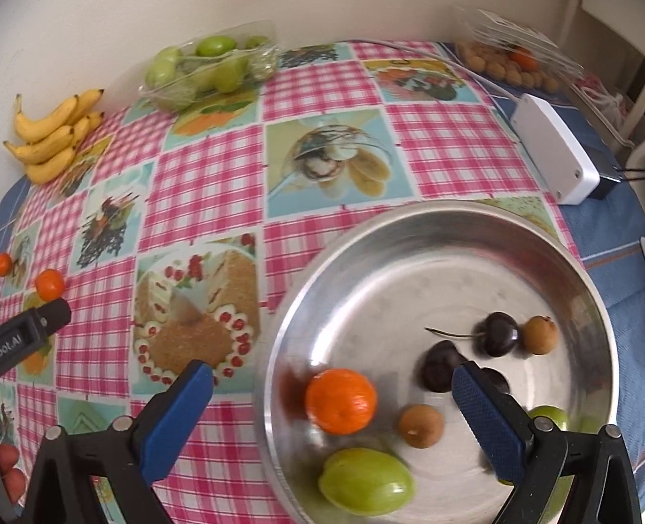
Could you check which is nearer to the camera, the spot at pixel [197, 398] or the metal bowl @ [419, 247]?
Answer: the spot at pixel [197, 398]
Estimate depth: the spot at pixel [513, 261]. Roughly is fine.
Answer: roughly 7 inches
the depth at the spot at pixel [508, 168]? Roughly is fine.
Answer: roughly 9 inches
